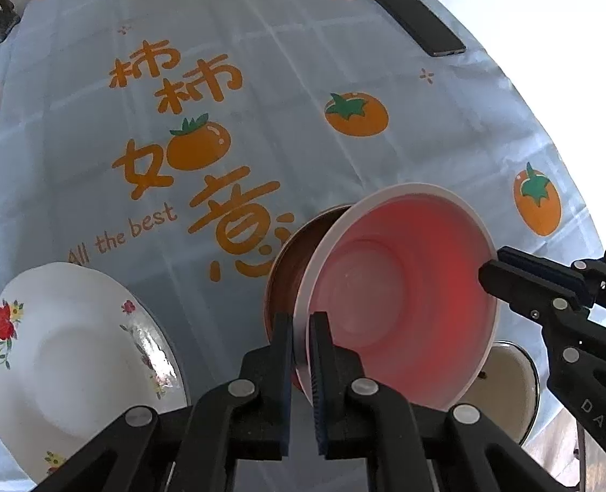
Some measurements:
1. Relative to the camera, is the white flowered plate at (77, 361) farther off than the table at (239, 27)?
No.
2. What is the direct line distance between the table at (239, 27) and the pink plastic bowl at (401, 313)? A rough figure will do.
About 33 cm.
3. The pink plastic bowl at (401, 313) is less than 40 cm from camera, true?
Yes.
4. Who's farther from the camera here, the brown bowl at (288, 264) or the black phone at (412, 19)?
The black phone.
